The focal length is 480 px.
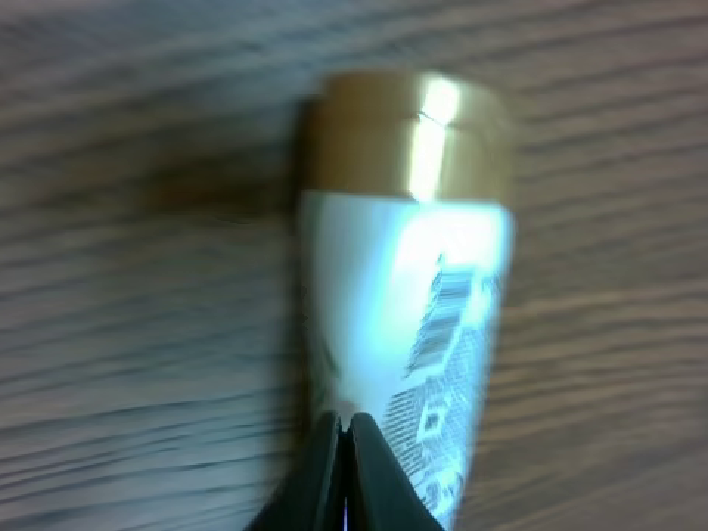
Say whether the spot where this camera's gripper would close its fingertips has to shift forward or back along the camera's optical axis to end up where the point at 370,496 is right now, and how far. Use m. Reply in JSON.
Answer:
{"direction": "back", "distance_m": 0.033}

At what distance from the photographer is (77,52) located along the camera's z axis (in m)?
0.12

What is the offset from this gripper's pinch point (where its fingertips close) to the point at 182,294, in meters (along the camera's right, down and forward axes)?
(-0.048, -0.026, 0.043)

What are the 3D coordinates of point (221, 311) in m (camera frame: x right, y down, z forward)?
(-0.039, 0.014, 0.142)

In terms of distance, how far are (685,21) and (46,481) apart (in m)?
0.25

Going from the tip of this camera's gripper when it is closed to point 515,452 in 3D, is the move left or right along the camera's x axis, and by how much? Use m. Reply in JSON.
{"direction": "right", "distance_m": 0.063}

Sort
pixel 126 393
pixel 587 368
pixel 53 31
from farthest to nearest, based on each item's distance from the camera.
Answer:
pixel 587 368 > pixel 126 393 > pixel 53 31

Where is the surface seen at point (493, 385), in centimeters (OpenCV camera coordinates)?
(5.0, 4.3, 17.3)

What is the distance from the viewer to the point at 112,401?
5.51 inches

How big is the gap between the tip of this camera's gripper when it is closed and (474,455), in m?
0.10

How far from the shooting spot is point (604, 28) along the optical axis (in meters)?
0.15

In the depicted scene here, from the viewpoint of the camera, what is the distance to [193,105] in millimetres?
127

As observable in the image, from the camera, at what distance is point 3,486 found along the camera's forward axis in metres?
0.14

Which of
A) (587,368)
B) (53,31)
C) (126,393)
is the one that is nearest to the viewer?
(53,31)

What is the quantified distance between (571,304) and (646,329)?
3.7cm

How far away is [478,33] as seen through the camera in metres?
0.14

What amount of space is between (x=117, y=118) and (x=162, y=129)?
0.038 ft

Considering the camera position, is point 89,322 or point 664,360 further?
point 664,360

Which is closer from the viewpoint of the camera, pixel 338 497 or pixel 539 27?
pixel 338 497

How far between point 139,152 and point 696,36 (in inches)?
7.13

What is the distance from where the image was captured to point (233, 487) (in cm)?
15.6

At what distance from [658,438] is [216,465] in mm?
177

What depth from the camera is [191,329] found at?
141 mm

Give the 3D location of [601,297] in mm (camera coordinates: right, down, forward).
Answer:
(90, 12, 175)

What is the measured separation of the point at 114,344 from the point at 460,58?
0.13 meters

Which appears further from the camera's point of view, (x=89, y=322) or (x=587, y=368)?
(x=587, y=368)

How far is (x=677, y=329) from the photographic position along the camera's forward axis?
0.19m
